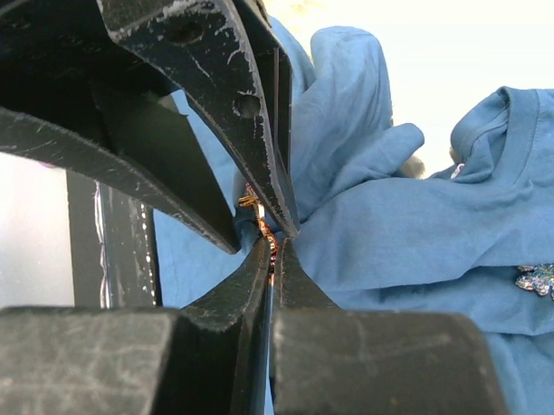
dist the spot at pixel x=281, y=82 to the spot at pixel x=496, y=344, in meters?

0.228 m

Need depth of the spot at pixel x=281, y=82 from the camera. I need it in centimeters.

14.7 cm

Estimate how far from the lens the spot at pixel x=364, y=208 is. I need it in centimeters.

21.8 cm

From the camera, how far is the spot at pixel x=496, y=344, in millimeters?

238 mm

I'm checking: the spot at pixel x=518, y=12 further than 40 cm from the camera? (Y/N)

N

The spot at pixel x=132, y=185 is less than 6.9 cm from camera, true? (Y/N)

N

